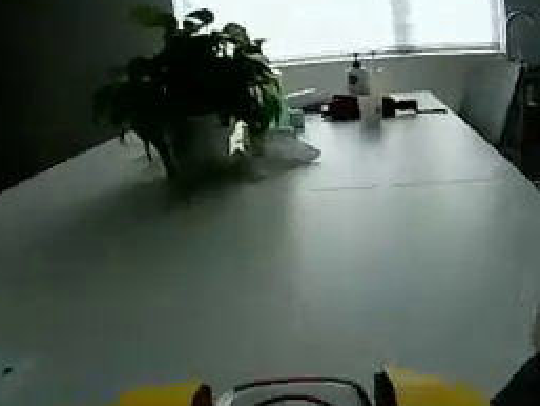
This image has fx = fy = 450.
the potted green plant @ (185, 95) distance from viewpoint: 812 mm.
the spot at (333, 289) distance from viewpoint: 440 mm.
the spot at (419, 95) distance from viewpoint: 1645 mm.
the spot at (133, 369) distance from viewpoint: 353 mm.
